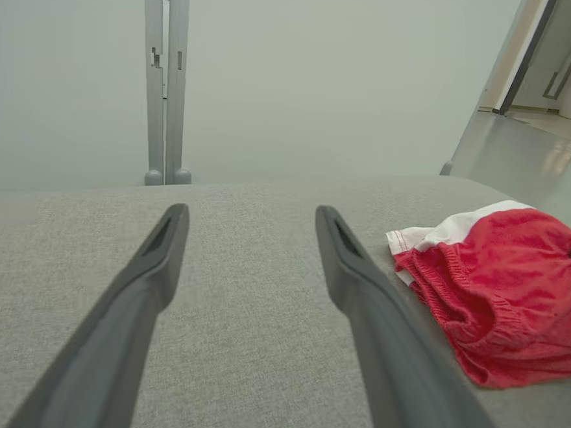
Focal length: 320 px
- farther item, the point at (542,137) vs the point at (195,272): the point at (542,137)
- the point at (395,76) rearward offset from the point at (305,218): 0.480 m
- the point at (534,23) camera distance: 3.094 m
- the point at (322,57) camera range: 0.744 m
- distance from the point at (322,57) to the point at (395,76): 0.239 m
- measured distance the point at (534,23) to the point at (305,218): 3.991 m
- camera range to the point at (248,127): 0.751 m
